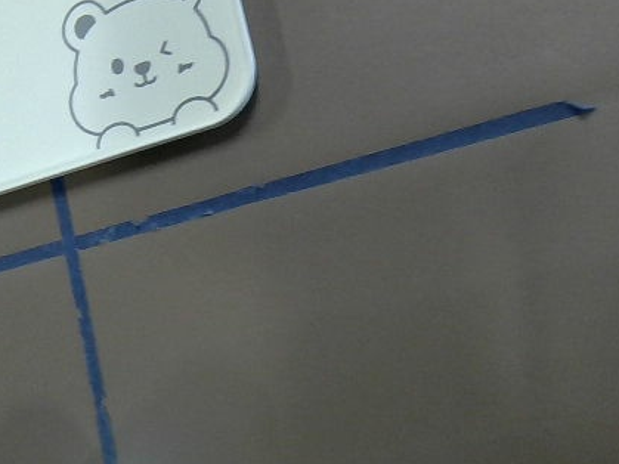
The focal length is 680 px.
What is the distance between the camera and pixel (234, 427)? Its depth is about 40.1 centimeters.
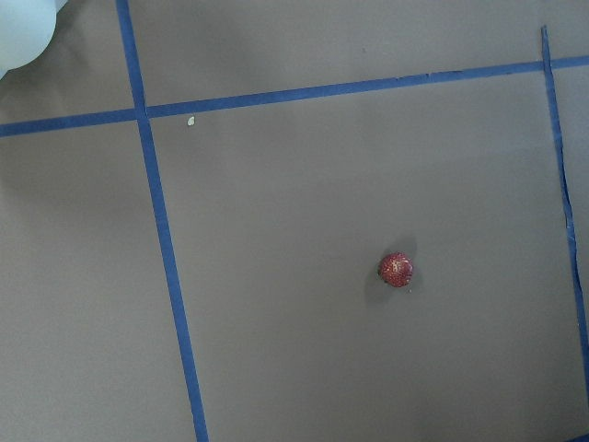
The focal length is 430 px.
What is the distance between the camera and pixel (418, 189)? Its depth is about 40.9 centimeters.
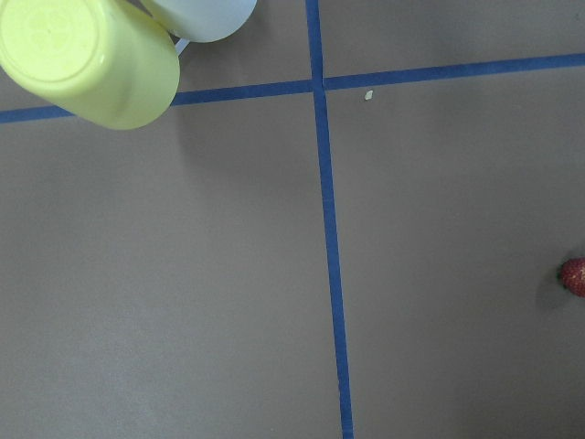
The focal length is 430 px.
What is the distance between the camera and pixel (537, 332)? Its depth is about 36.1 centimeters.
